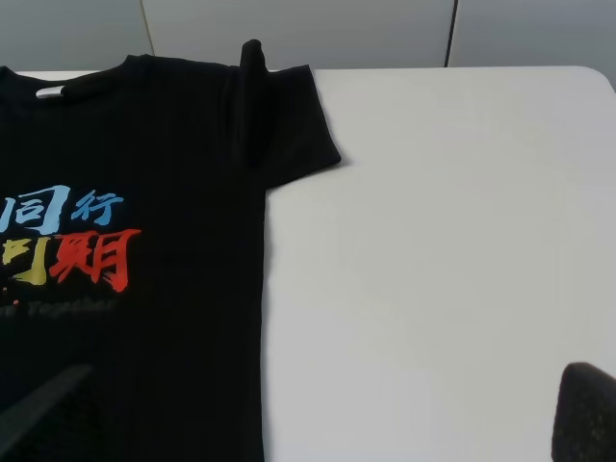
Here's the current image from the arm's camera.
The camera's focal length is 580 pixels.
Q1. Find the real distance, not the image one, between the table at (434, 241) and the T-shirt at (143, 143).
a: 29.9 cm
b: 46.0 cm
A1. a

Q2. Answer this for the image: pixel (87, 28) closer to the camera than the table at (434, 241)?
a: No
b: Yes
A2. a

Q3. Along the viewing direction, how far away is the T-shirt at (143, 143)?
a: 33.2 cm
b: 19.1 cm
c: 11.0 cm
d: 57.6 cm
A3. d

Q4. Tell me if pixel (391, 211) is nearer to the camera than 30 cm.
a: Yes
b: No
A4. b

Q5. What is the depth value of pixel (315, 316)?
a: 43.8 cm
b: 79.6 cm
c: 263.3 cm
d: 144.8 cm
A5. a

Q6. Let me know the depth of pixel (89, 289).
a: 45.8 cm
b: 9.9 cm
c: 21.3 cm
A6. a

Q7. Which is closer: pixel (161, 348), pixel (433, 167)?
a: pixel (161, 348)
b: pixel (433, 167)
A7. a

